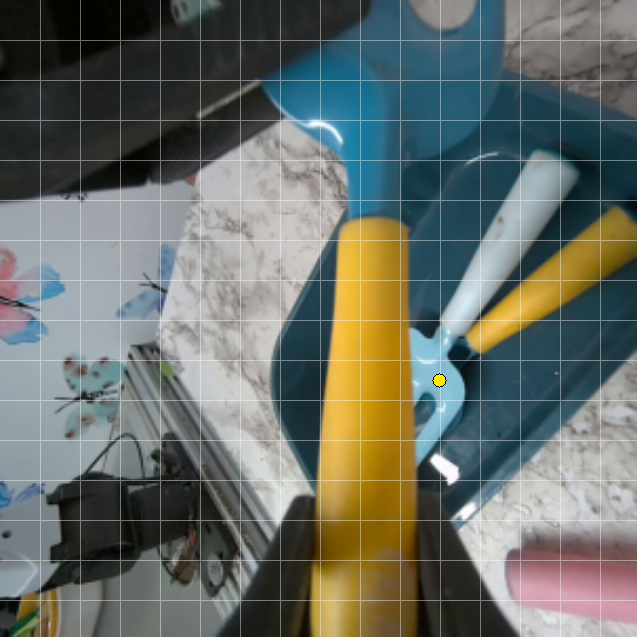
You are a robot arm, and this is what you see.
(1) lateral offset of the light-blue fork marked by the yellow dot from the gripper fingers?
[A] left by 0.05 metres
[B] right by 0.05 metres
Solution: [B] right by 0.05 metres
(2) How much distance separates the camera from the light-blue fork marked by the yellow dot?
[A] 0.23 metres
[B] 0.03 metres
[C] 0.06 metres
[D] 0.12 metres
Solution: [A] 0.23 metres
